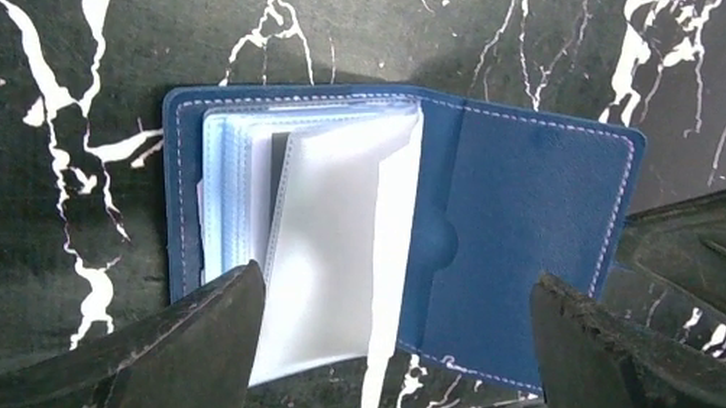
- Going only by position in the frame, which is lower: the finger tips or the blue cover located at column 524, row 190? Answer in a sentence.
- The finger tips are lower in the frame.
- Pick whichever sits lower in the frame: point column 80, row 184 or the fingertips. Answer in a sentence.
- In the frame, the fingertips appear lower than point column 80, row 184.
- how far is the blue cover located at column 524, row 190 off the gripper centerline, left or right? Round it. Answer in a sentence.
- With respect to the gripper tips, the lateral displacement of the blue cover located at column 524, row 190 is 4 centimeters right.
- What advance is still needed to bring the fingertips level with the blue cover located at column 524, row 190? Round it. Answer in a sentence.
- The approach-axis offset between the TCP and the blue cover located at column 524, row 190 is 4 centimeters.
